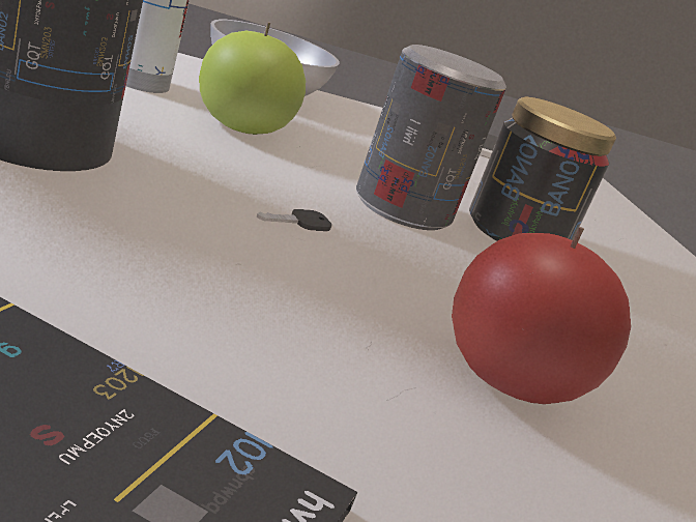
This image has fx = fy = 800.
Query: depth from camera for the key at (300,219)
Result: approximately 496 mm
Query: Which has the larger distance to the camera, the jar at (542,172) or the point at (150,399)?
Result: the jar at (542,172)
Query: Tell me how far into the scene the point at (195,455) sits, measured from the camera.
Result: approximately 272 mm
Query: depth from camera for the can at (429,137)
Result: approximately 520 mm
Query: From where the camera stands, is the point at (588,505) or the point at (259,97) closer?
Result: the point at (588,505)
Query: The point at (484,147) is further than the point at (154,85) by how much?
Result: approximately 149 mm
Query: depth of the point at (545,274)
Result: approximately 350 mm
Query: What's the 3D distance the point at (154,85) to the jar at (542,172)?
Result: approximately 308 mm
